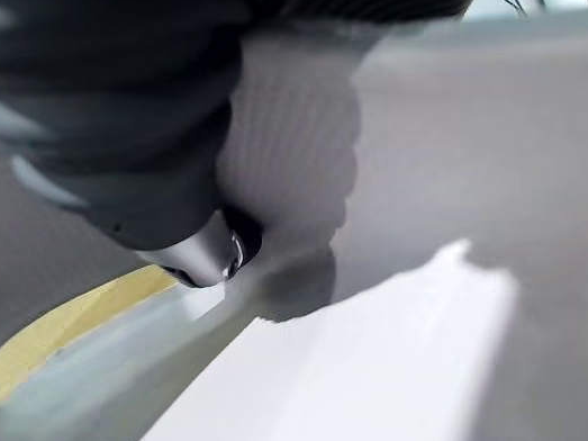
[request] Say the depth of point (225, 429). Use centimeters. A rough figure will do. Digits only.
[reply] 9
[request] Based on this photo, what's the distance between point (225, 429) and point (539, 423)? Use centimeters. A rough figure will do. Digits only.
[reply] 7
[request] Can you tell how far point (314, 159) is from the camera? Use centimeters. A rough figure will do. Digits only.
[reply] 8
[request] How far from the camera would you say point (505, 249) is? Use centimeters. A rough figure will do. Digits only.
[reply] 8
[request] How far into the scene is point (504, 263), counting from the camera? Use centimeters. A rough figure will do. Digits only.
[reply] 8
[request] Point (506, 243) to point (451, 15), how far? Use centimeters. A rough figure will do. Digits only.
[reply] 5
